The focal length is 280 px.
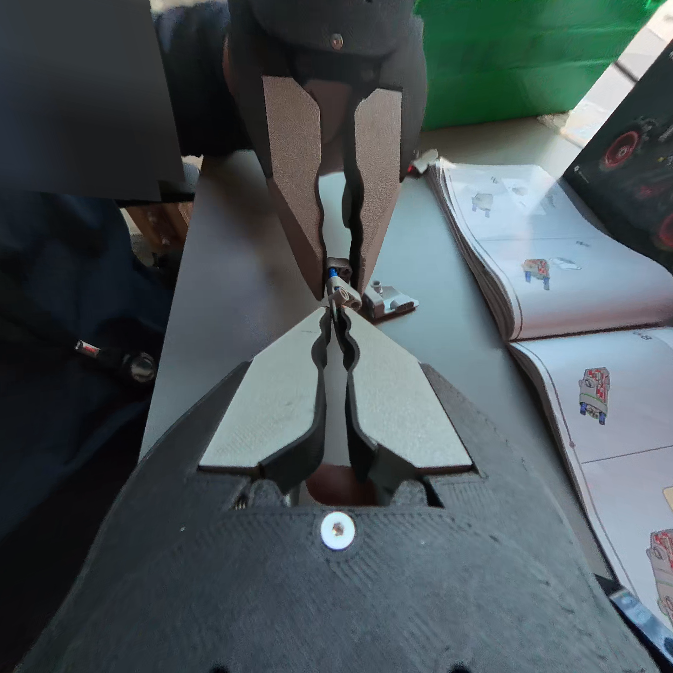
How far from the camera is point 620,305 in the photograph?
0.194 m

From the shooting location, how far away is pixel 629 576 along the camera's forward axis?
13.8cm

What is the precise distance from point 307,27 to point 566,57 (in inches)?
13.17

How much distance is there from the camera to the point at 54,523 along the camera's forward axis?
177 mm

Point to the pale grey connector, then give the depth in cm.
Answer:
[343, 296], 13.7 cm

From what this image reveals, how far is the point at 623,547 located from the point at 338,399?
163 mm

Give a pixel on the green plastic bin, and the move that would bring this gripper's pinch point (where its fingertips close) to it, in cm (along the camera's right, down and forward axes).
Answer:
(510,62), offset (16.8, -25.0, 11.9)

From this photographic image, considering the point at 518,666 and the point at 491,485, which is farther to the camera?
the point at 491,485

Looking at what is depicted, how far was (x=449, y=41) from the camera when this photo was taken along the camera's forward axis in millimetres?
238

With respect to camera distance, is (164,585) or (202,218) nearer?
(164,585)

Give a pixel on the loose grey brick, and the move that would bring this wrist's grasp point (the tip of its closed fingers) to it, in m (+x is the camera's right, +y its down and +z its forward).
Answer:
(391, 301), offset (0.040, -0.011, 0.048)

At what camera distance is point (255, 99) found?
4.92 inches

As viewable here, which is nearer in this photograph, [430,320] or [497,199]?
[430,320]

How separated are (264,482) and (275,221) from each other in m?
0.218

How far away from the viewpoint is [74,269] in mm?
193

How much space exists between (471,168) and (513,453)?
0.304 m

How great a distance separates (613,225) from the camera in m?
0.254

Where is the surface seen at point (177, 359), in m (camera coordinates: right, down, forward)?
(-0.098, 0.014, 0.173)

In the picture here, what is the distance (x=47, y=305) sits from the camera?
6.83 inches

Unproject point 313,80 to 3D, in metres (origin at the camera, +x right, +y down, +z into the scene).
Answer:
(-0.011, -0.127, 0.140)
